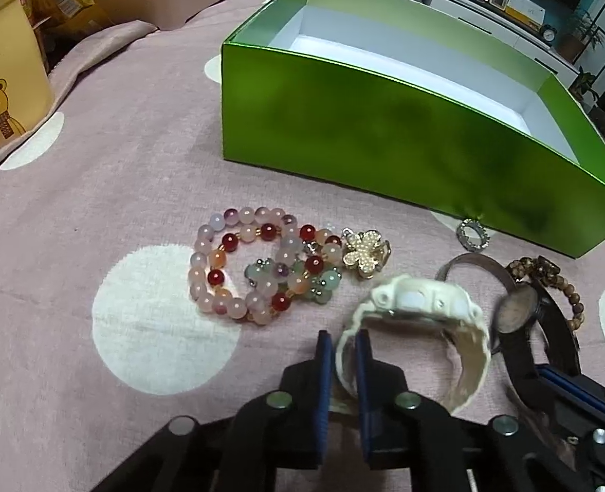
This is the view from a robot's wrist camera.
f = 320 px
### How far from the camera would you say the spot at pixel (173,24) is? Give it in cm.
About 26.2 centimetres.

### The spot at pixel (397,61) is how far from the cream watch seen at (419,316)? Give it in cm.
About 27.8 centimetres.

### Does the spot at pixel (397,61) or the cream watch seen at (419,316) sit farther from the camera?
Looks like the spot at pixel (397,61).

### How far from the camera would you say the spot at pixel (271,291) is? Give it in cm.
12.1 centimetres.

### Depth estimate for the spot at pixel (357,104), please. Give it in cm.
It's 12.8 centimetres away.

### How far is the spot at pixel (271,120) from me, looking through this camera? Give it in cm.
The spot at pixel (271,120) sits about 14.4 centimetres away.

### Estimate the true distance between the spot at pixel (340,24) and the spot at pixel (173,24). Give it in cm.
Roughly 18.0 centimetres in a straight line.

